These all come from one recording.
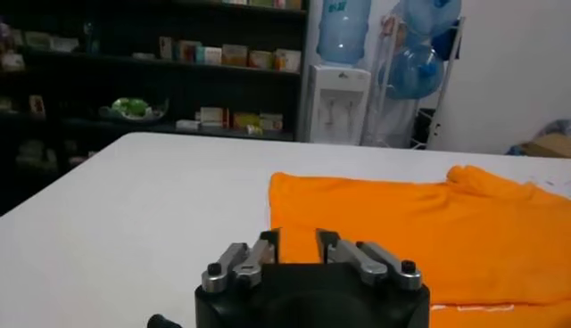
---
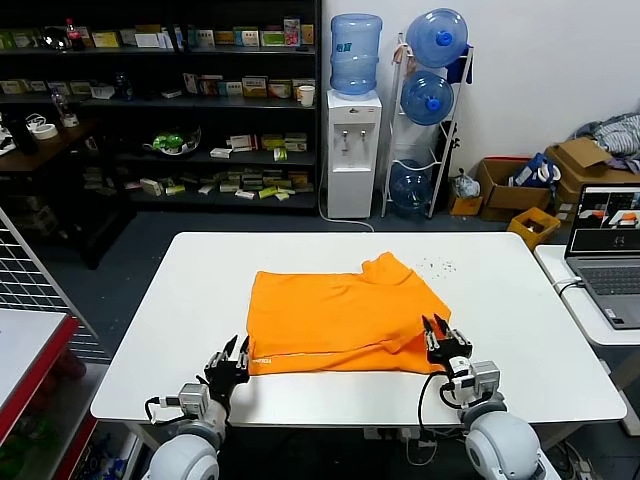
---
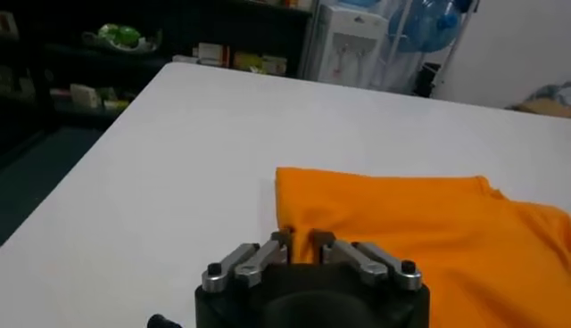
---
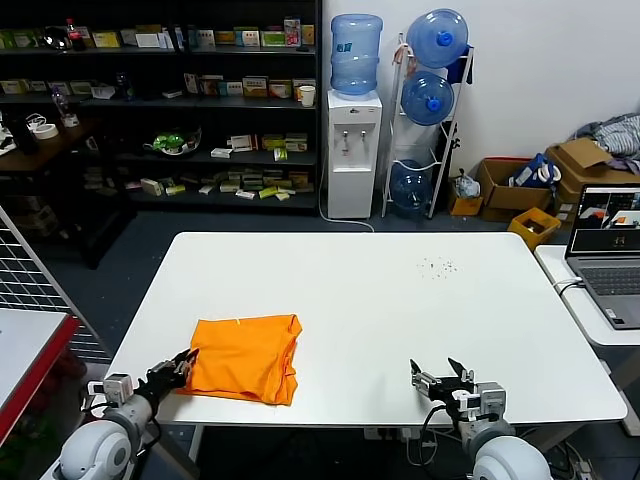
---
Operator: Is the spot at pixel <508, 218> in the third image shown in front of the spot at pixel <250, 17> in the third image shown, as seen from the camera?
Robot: yes
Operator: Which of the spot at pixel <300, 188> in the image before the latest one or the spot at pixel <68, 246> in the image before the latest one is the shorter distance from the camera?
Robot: spot at pixel <68, 246> in the image before the latest one
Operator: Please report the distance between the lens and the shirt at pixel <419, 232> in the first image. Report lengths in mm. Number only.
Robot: 377
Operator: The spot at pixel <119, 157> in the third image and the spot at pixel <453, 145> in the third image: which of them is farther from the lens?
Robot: spot at pixel <453, 145> in the third image
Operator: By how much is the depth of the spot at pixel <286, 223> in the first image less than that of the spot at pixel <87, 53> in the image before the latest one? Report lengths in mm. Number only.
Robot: 1141
